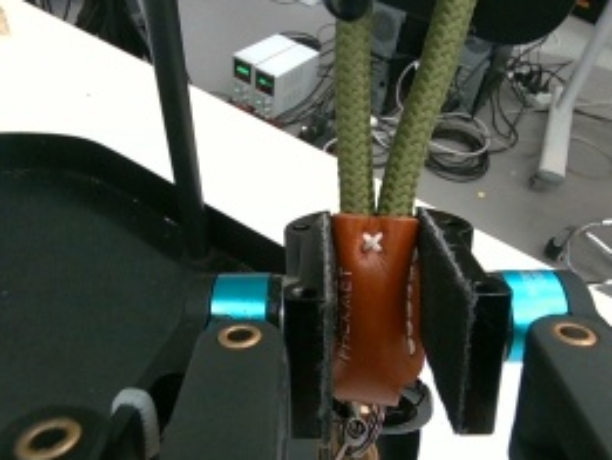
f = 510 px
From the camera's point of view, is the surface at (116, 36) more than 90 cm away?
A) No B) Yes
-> B
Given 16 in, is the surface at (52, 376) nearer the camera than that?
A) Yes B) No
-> A
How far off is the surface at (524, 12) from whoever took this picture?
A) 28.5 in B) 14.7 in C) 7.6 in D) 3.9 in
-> D
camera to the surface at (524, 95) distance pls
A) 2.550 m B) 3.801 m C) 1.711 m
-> C
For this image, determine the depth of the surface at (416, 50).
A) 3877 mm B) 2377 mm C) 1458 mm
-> C
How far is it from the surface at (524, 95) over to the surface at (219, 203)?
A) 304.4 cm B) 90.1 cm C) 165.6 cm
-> C
